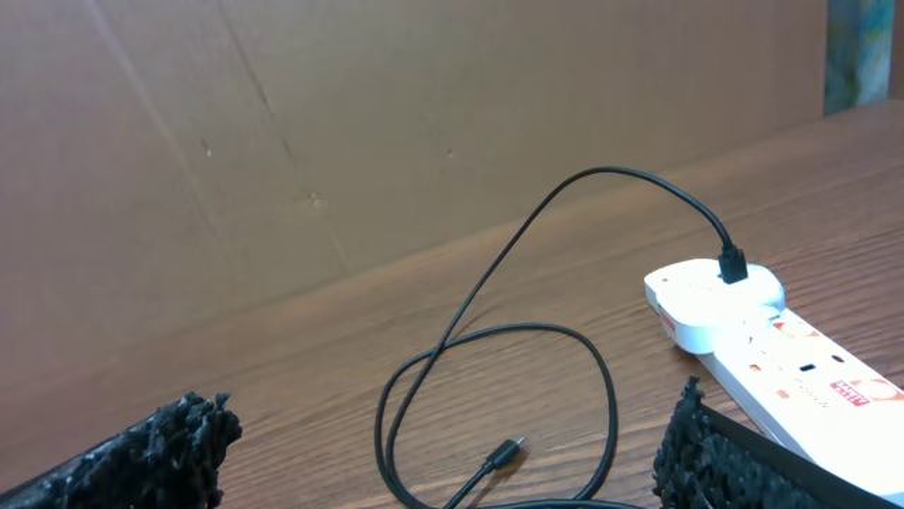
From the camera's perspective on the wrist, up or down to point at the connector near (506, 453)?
down

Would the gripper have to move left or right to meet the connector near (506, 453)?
right

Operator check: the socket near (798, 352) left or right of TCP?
right

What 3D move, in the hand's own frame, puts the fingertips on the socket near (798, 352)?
right by 20.3 centimetres, down by 9.2 centimetres and forward by 14.6 centimetres

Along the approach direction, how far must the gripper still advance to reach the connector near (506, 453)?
14.1 centimetres

